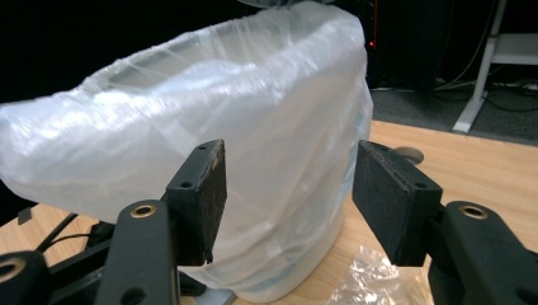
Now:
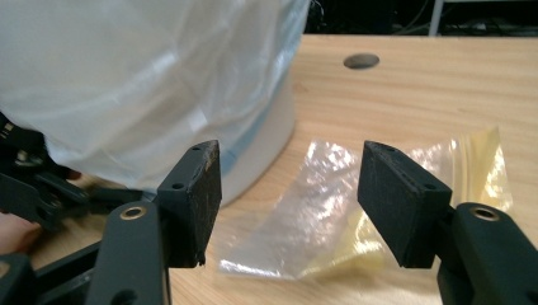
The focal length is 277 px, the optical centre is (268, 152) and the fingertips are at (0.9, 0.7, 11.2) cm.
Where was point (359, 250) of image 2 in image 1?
out of view
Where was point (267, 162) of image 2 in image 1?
[318, 261]
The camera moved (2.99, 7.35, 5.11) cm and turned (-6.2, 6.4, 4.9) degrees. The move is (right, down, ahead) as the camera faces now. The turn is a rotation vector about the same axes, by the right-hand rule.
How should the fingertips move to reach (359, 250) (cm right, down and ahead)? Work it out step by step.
In image 1: out of view, so can't triangulate
Depth ≈ 17.8 cm
Right of the camera = (x − centre x) × depth ÷ focal length = (359 − 268) × 17.8 ÷ 277 = 5.8 cm
Down from the camera = (y − centre y) × depth ÷ focal length = (250 − 152) × 17.8 ÷ 277 = 6.3 cm
Offset = (right, down, depth) − fingertips = (5.8, 6.3, 17.8) − (0.9, 0.7, 11.2) = (4.9, 5.6, 6.6) cm
Between the fingers? no
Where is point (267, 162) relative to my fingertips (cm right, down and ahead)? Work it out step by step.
In image 1: (318, 261)
Lens distortion: small
With the camera's turn undone = (318, 261) rotated by (6.2, -6.4, -4.9) degrees = (293, 223)
Disparity in y = 223 − 162 = 61 px
Pixels from centre = 223 − 152 = 71 px
Depth = (focal length × move down − pixels from centre × move ahead) ÷ disparity = (277 × 7.35 − 71 × 5.11) ÷ 61 = (2035.95 − 362.81) ÷ 61 = 1673.14 ÷ 61 = 27.4 cm
Right of the camera = (x − centre x) × depth ÷ focal length = (267 − 268) × 27.4 ÷ 277 = -0.1 cm
Down from the camera = (y − centre y) × depth ÷ focal length = (162 − 152) × 27.4 ÷ 277 = 1.0 cm
Offset = (right, down, depth) − fingertips = (-0.1, 1.0, 27.4) − (0.9, 0.7, 11.2) = (-1.0, 0.3, 16.2) cm
Between the fingers? no
